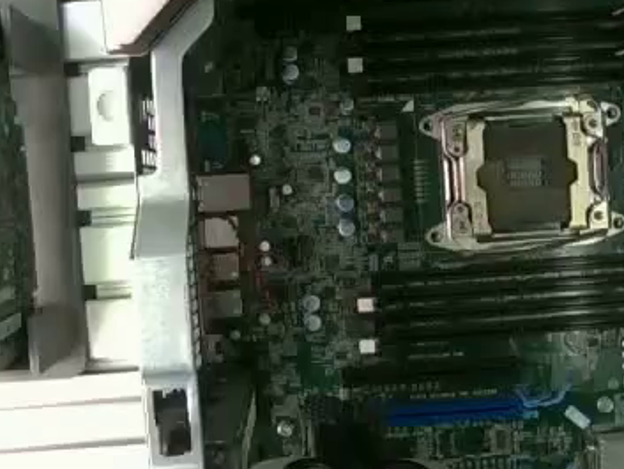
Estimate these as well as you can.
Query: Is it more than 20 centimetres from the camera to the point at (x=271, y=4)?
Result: Yes.
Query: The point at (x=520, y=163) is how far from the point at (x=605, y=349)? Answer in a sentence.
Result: The straight-line distance between the point at (x=605, y=349) and the point at (x=520, y=163) is 10.7 centimetres.
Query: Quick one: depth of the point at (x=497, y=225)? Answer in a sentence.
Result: Judging by eye, the point at (x=497, y=225) is 35.5 centimetres from the camera.
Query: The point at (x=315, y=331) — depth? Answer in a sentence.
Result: Measured from the camera, the point at (x=315, y=331) is 35.8 centimetres away.
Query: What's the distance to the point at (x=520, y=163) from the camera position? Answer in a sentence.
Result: Looking through the camera, the point at (x=520, y=163) is about 35.4 centimetres away.
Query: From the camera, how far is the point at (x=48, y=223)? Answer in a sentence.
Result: The point at (x=48, y=223) appears at a camera distance of 36.7 centimetres.
